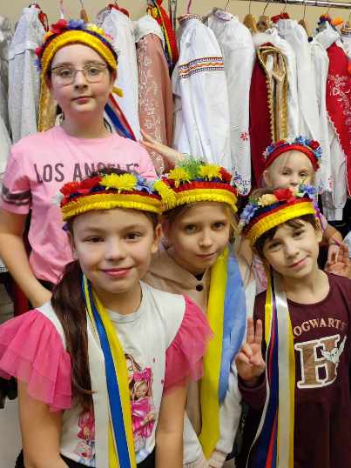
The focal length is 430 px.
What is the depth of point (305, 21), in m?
2.21
